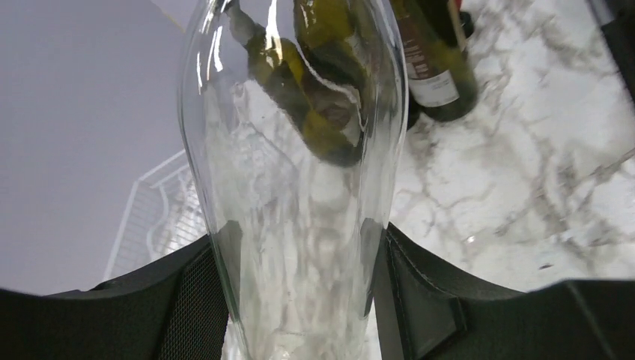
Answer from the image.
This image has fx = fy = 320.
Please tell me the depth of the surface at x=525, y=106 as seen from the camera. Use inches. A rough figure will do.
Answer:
14 inches
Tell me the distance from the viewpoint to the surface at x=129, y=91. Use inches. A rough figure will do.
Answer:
26 inches
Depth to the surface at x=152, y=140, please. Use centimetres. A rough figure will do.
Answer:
69 centimetres
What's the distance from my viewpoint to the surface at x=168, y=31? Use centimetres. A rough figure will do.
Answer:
76 centimetres
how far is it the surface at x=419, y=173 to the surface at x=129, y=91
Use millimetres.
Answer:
606 millimetres
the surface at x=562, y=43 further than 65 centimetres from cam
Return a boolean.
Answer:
False
